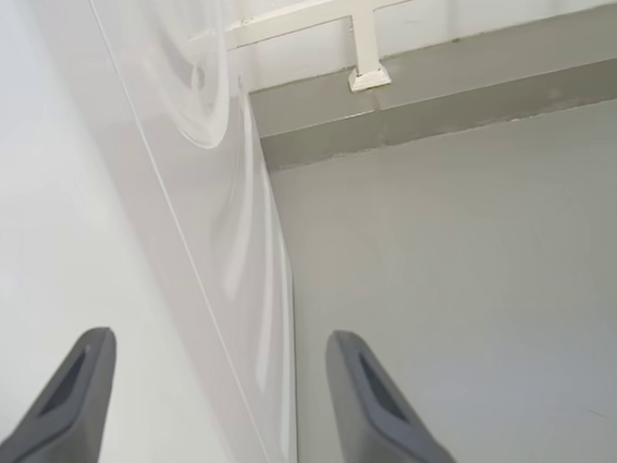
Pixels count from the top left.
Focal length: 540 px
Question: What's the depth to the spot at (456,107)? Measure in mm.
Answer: Roughly 849 mm.

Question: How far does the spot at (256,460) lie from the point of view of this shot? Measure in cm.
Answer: 31.5 cm, roughly.

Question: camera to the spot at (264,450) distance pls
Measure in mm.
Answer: Looks like 345 mm.

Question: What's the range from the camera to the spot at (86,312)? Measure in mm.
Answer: Estimated at 204 mm.

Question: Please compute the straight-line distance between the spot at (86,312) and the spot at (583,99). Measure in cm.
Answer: I get 83.8 cm.

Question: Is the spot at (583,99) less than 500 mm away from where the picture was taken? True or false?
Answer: false

